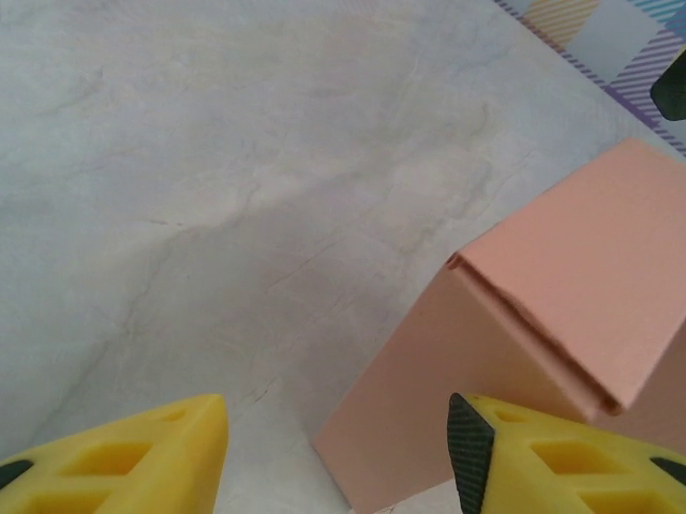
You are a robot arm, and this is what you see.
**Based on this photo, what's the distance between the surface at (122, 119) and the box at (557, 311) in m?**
around 0.285 m

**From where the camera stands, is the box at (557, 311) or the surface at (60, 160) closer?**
the box at (557, 311)

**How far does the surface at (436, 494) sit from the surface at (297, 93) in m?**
around 0.301 m

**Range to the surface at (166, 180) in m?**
around 0.259 m

